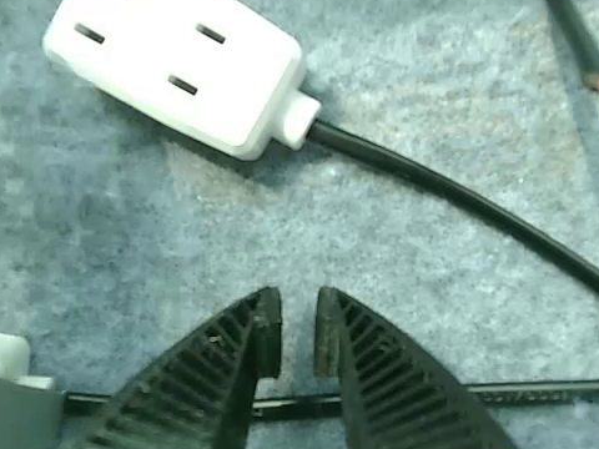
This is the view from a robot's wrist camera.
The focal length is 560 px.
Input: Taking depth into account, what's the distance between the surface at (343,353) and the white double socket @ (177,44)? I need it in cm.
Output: 7.0 centimetres
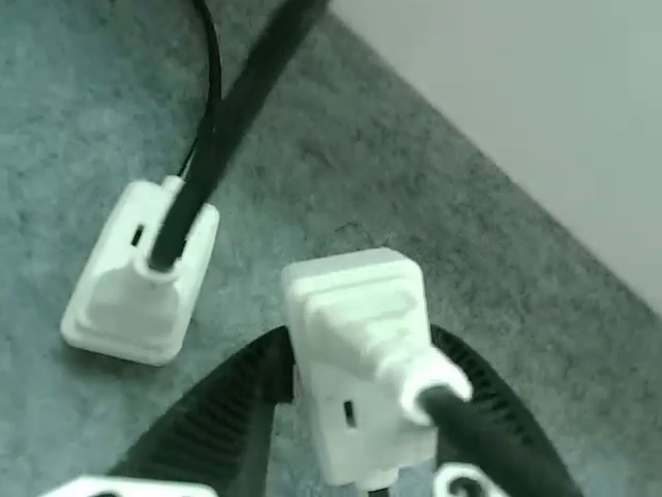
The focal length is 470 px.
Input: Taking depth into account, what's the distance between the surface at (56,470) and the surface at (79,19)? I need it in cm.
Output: 14.8 centimetres
